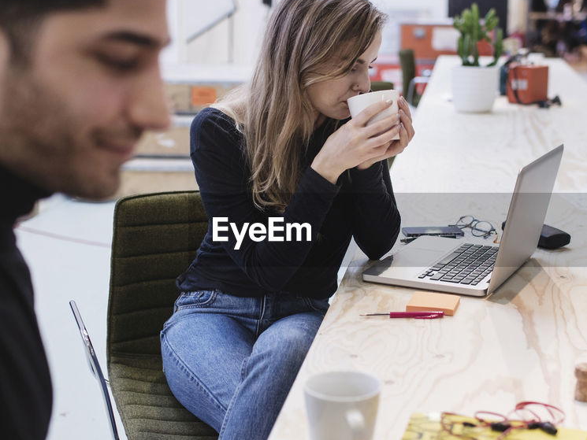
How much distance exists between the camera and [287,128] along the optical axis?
1.78 m

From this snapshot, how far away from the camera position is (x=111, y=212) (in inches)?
197

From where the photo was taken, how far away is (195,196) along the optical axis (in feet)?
6.49

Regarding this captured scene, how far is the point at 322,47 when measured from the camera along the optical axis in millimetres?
1767

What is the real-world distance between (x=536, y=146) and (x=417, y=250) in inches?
49.5

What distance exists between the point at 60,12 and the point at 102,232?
3.90 m

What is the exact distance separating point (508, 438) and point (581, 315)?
1.68ft

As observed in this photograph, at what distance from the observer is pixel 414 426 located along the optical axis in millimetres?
1072

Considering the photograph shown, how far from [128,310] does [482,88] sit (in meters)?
2.16

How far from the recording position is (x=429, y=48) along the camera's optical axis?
849 cm

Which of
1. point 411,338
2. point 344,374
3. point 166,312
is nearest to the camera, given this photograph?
point 344,374

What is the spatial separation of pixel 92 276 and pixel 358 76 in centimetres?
233

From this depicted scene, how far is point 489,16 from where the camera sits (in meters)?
3.90

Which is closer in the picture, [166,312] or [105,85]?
[105,85]

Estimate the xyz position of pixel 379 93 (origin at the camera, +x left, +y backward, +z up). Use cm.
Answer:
(-17, -171, 26)

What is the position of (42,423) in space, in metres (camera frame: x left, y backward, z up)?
(0.24, -0.83, -0.20)

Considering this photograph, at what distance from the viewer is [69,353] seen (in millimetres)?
3100

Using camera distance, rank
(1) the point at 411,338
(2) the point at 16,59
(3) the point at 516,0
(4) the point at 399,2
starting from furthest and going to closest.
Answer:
(3) the point at 516,0 > (4) the point at 399,2 > (1) the point at 411,338 > (2) the point at 16,59

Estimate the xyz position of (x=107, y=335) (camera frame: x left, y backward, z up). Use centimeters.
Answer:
(41, -191, -26)

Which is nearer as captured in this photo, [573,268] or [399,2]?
[573,268]

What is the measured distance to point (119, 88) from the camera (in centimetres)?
78

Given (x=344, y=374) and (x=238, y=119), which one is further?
(x=238, y=119)

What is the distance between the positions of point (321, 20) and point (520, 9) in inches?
548
